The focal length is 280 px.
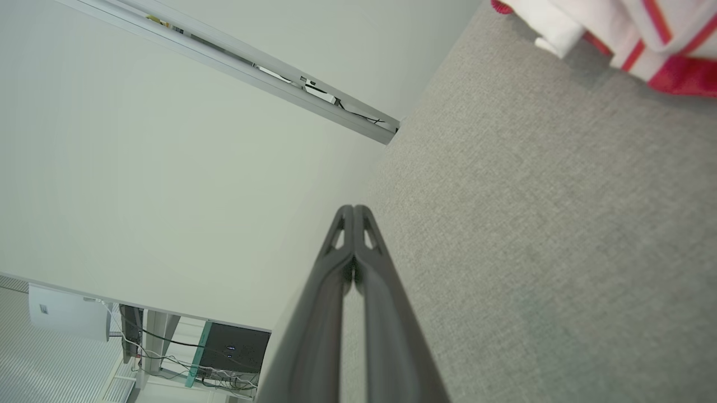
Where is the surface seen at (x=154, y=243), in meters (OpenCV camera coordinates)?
(-0.650, 0.143, 0.871)

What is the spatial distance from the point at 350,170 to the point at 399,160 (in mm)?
432

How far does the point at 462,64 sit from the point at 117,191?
925mm

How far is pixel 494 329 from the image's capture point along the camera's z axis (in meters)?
0.145

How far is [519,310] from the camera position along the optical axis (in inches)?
5.39

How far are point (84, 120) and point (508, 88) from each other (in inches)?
35.50

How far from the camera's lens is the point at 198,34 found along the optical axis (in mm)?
563

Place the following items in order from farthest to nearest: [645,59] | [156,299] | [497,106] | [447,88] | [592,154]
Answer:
[156,299] → [447,88] → [497,106] → [592,154] → [645,59]

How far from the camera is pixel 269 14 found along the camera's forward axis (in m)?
0.543

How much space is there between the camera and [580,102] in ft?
0.472

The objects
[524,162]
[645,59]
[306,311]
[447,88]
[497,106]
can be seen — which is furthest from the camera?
[447,88]

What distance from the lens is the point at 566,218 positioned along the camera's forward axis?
131mm

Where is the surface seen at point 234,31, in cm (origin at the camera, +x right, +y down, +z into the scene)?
(-25.2, -34.7, 55.9)

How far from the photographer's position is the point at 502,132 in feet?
0.614

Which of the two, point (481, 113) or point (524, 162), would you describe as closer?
point (524, 162)

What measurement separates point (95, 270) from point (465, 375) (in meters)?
1.262

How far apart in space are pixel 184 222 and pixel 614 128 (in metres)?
0.960

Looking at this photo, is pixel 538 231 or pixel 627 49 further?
pixel 538 231

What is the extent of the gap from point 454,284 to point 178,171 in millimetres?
785

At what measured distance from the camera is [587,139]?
0.134 m

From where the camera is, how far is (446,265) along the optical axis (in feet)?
0.630

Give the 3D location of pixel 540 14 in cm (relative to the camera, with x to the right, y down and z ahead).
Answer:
(9.1, -9.1, 13.2)
